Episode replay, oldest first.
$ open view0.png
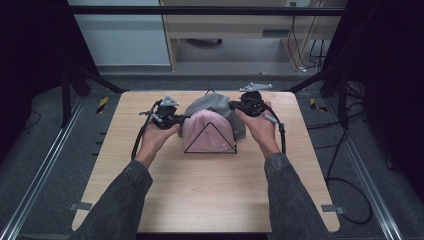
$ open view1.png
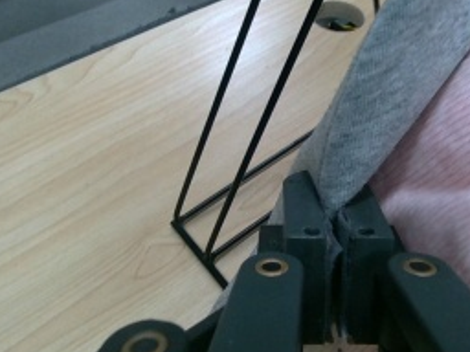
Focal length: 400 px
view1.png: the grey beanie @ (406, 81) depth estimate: 8.6 cm
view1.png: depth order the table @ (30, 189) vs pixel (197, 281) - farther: the table @ (30, 189)
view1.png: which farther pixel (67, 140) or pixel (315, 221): pixel (67, 140)
